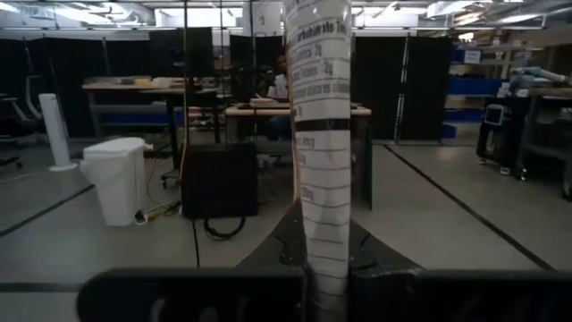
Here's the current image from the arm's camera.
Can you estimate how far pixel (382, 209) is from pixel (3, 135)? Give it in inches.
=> Around 170 in.
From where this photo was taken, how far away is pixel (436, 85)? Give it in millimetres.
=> Roughly 4023 mm from the viewpoint.
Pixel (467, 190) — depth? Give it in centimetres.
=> I'd estimate 255 cm.
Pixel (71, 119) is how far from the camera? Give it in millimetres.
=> 3839 mm, roughly.
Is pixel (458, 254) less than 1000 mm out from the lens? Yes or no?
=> No
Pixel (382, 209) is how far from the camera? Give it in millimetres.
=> It's roughly 2251 mm from the lens.
